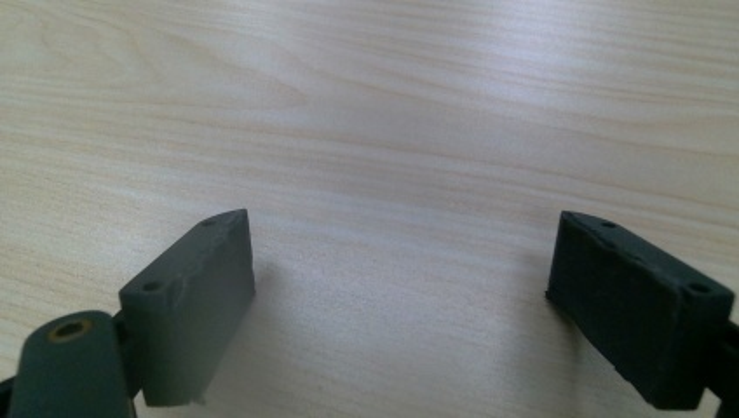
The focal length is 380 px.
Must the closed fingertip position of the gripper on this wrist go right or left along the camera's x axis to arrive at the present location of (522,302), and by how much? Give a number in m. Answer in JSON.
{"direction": "right", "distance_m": 0.034}

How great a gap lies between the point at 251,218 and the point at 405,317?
5.5cm

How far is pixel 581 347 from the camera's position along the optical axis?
3.93 inches

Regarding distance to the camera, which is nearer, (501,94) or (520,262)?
(520,262)

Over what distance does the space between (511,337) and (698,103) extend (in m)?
0.12

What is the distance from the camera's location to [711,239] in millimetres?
116

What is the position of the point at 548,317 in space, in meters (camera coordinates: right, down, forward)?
(0.050, 0.030, 0.103)

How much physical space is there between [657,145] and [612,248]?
8.7 cm

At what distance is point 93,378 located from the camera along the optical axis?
48 mm

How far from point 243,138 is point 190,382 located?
8.6 cm

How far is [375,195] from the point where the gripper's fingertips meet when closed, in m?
0.02

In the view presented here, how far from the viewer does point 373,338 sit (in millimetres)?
101

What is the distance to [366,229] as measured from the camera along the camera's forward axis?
116 millimetres

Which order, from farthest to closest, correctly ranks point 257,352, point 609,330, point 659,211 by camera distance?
point 659,211
point 257,352
point 609,330

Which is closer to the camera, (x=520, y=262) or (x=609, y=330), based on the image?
(x=609, y=330)

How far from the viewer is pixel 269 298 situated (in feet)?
0.34

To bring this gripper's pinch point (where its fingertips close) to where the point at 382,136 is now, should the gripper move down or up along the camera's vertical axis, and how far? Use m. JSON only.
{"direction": "up", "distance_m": 0.034}

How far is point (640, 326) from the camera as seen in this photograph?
0.220ft

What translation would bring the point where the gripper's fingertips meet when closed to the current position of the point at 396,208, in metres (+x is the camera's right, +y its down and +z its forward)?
(0.000, -0.009, 0.007)

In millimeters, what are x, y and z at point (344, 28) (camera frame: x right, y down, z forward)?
(-10, -77, 160)

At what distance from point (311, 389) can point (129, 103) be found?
0.12 m

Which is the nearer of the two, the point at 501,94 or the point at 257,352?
the point at 257,352

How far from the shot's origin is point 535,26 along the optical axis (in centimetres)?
16.2

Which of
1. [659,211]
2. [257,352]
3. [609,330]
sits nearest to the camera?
[609,330]

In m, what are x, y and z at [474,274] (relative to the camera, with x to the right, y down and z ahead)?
(0.031, 0.019, 0.110)

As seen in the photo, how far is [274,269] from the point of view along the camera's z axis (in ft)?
0.36

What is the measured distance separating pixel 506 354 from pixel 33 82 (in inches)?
7.42
